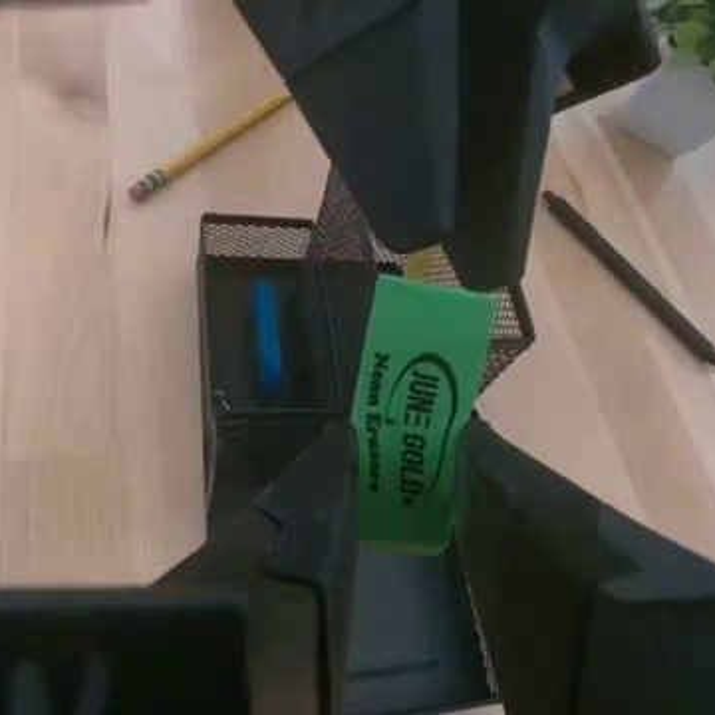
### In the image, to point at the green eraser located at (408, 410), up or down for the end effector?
up

